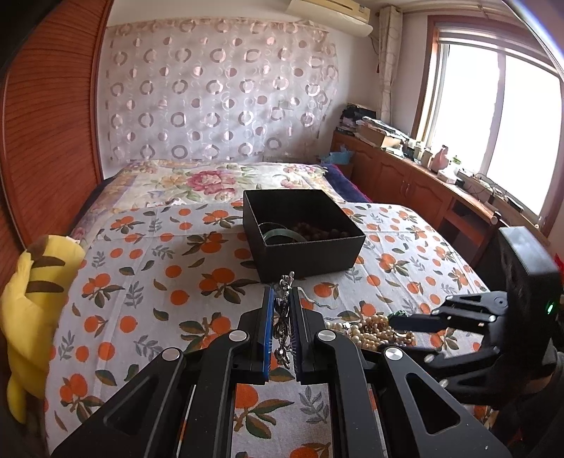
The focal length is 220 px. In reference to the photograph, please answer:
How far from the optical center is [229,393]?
53 mm

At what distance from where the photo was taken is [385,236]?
366 millimetres

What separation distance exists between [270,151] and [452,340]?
7.194 ft

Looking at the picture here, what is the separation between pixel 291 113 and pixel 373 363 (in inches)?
87.99

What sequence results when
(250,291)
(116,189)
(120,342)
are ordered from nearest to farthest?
(120,342) → (250,291) → (116,189)

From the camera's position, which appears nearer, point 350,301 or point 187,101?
point 350,301

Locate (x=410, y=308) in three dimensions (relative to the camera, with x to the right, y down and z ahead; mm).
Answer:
(168, 90, 237)

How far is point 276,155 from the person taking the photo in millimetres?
2134

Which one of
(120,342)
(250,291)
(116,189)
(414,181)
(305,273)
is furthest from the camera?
(414,181)

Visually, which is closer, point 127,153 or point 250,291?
point 250,291

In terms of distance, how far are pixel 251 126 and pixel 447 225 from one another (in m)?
1.893

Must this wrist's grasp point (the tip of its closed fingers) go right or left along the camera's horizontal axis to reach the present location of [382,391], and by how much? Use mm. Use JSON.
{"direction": "right", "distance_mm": 35}

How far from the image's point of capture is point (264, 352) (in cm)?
7.4

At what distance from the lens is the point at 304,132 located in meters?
2.030

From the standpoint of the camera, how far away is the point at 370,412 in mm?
40

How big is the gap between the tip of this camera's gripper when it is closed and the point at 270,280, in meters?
0.115

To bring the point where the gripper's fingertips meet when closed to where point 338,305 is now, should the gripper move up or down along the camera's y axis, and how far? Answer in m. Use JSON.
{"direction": "down", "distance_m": 0.040}

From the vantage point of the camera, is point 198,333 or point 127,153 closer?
point 198,333

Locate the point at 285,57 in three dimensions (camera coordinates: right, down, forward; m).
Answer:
(0.039, -1.711, 1.509)

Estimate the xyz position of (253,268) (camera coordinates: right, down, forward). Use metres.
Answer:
(-0.034, 0.036, 0.264)

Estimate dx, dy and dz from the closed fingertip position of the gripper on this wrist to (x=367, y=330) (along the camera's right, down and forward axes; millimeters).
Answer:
(89, 59, 67)

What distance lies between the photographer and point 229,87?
1.579 m

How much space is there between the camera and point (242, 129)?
1880mm

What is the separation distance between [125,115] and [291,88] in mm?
1622

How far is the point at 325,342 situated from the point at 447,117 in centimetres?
227.1

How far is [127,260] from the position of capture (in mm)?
236

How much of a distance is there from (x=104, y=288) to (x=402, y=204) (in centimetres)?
171.8
